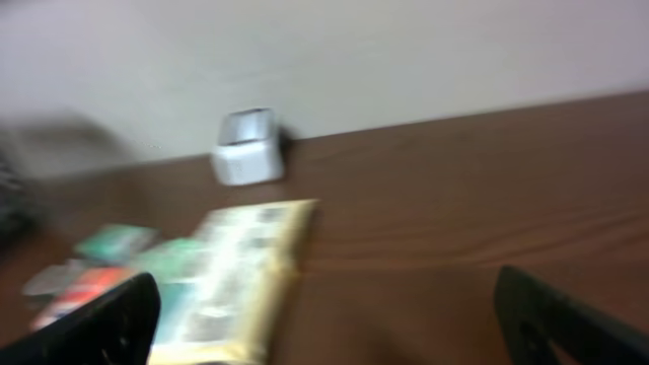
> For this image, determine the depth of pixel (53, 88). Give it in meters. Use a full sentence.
In this image, the depth of pixel (53, 88) is roughly 0.645 m.
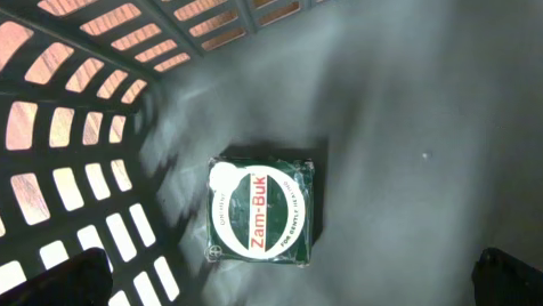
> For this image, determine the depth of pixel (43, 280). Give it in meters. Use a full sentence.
In this image, the depth of pixel (43, 280) is roughly 0.077 m.
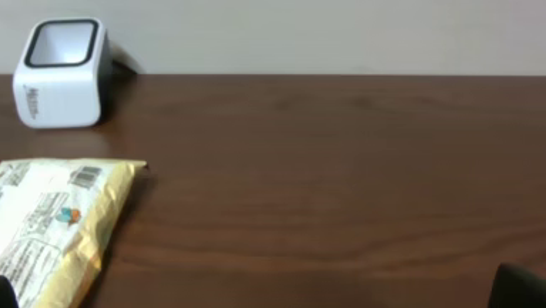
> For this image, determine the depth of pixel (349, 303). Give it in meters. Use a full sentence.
In this image, the depth of pixel (349, 303) is roughly 0.299 m.
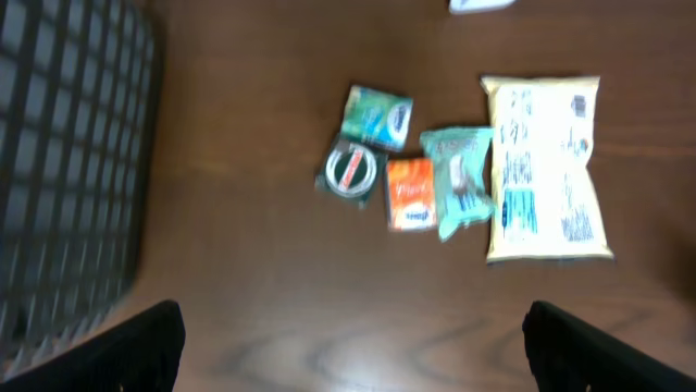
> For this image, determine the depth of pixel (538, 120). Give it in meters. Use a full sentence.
In this image, the depth of pixel (538, 120) is roughly 0.387 m.
